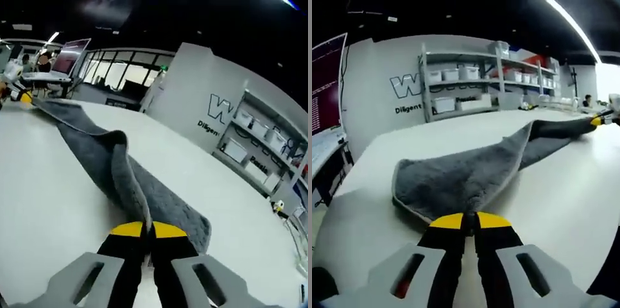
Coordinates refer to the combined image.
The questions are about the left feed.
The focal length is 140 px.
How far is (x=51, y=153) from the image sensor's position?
0.226 meters

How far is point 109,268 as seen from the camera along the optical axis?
0.048 meters

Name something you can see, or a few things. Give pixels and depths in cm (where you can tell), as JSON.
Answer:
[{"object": "worktop", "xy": [28, 192]}, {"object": "towel", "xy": [92, 151], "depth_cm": 29.3}]

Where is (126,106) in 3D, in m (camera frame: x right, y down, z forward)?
(-0.553, -0.999, 2.664)

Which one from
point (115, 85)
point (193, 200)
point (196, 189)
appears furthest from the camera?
point (115, 85)

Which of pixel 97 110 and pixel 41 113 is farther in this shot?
pixel 97 110

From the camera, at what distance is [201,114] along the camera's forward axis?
8.462 ft

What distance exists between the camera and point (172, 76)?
264.3 cm

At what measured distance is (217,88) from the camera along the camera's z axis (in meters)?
2.340

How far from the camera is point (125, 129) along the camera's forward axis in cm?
57.1

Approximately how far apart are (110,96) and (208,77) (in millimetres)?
2028

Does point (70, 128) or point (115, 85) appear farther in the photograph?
point (115, 85)

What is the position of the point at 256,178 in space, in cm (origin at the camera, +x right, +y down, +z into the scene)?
(170.7, 37.3, 175.8)

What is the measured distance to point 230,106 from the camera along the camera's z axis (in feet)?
7.441

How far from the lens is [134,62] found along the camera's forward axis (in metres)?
3.835

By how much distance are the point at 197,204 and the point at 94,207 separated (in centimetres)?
24.5

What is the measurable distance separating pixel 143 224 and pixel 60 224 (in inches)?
4.61

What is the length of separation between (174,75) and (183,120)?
1.032m
